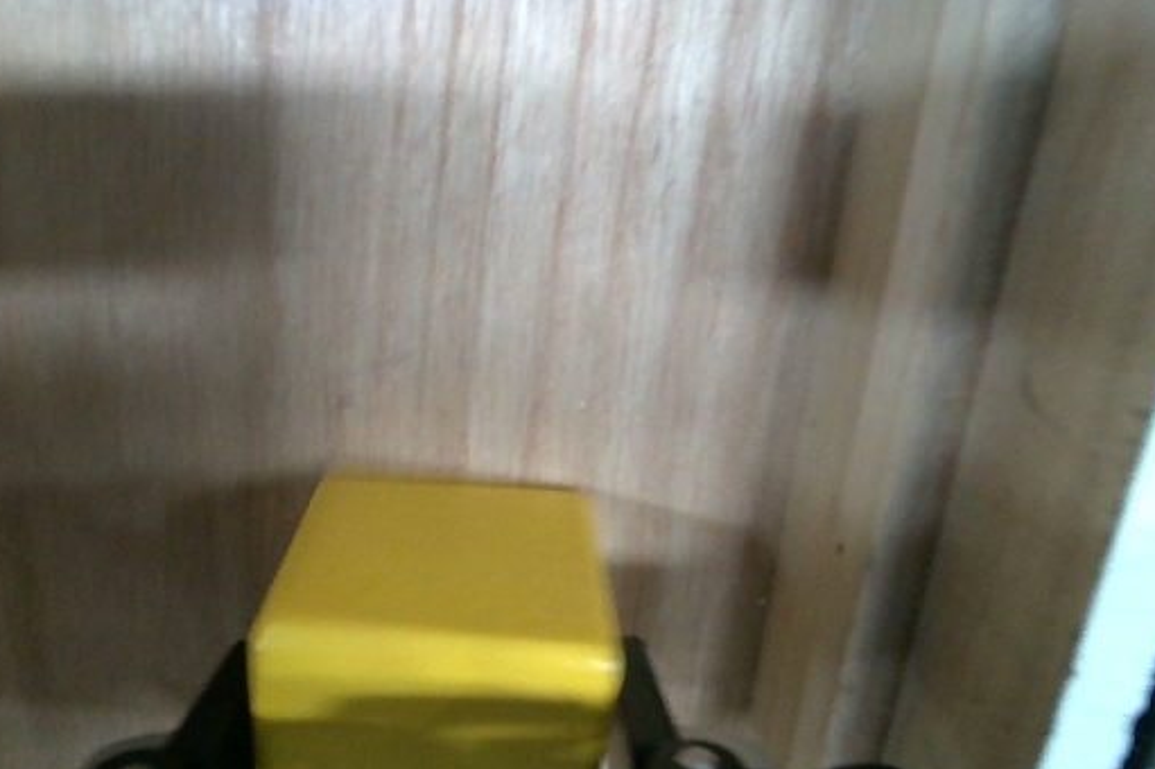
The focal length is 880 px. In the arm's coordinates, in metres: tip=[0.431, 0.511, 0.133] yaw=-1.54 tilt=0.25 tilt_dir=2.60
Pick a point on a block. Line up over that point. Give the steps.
Block: at (435, 681)
Spot straight below the gripper: (438, 677)
Gap right in the picture ≈ 0.009 m
Gap up in the picture ≈ 0.033 m
Picture right, in the arm's axes = (cos(yaw), sin(yaw)) = (cos(-1.54), sin(-1.54)) = (0.031, -1.000)
Picture up, in the arm's axes = (-sin(yaw), cos(yaw)) = (1.000, 0.031)
Move = gap right × picture right + gap up × picture up = 0.009 × (0.031, -1.000) + 0.033 × (1.000, 0.031) = (0.033, -0.008) m
Target = tip + move = (0.431, 0.511) + (0.033, -0.008) = (0.464, 0.503) m
Distance to move = √(0.033² + (-0.008)²) = 0.034 m
Lined up before the move (within 0.02 m)? 0.034 ≥ 0.02, so no
